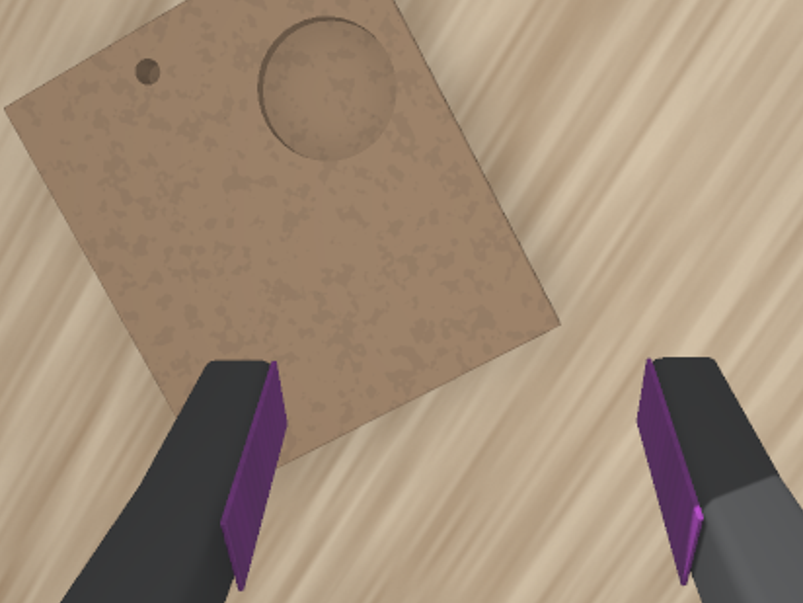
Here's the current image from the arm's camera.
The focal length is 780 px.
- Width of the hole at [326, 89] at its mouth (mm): 36
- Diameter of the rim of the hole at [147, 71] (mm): 7
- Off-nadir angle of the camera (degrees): 11
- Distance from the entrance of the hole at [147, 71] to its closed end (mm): 7
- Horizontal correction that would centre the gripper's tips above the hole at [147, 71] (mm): 108
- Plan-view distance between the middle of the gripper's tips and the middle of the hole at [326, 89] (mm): 71
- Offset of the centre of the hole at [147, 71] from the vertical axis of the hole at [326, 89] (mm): 46
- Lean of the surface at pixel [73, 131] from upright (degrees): 90
